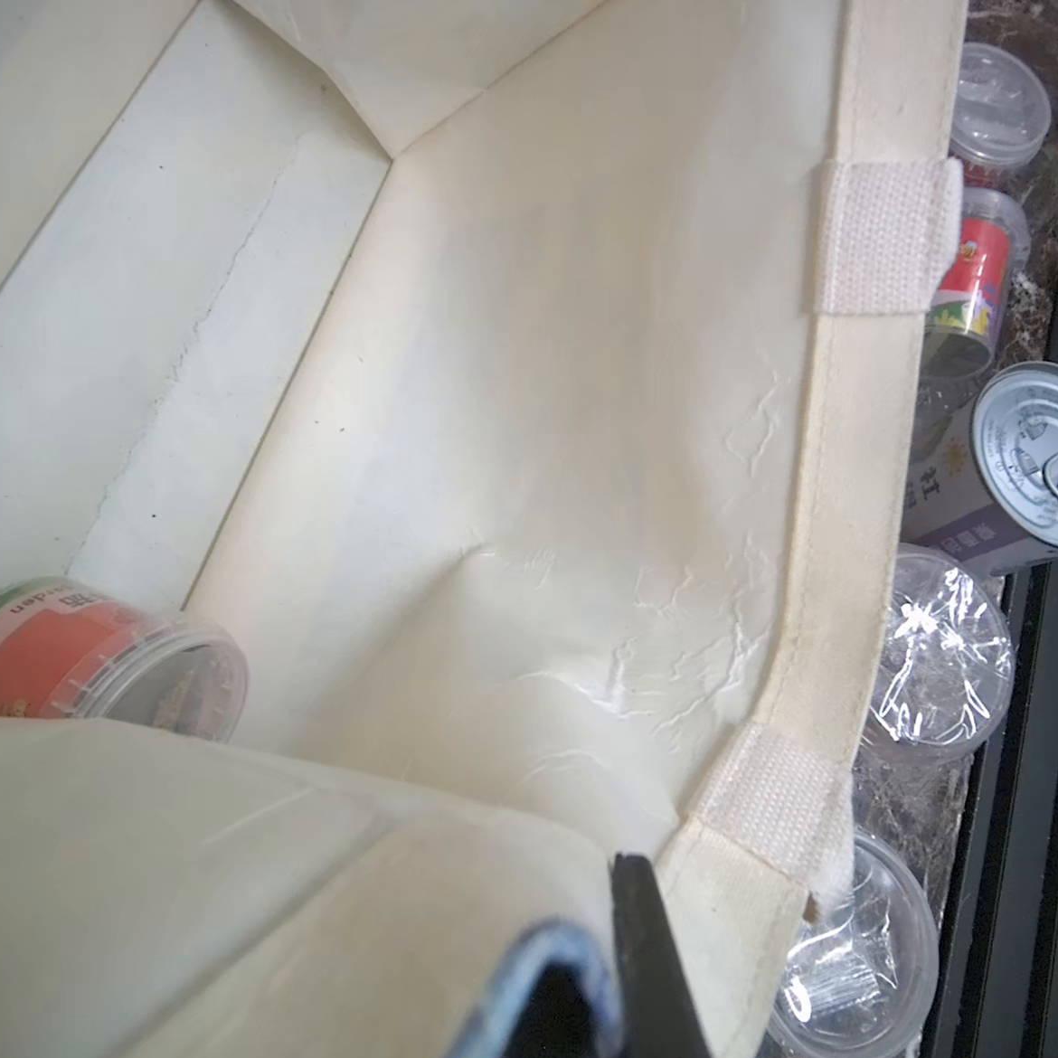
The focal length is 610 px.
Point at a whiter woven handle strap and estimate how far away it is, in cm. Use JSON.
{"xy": [891, 205], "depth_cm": 14.2}
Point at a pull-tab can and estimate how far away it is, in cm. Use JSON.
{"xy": [1029, 487], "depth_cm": 23.7}
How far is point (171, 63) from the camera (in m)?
0.266
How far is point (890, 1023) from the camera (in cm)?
19.6
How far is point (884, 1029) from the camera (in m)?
0.194
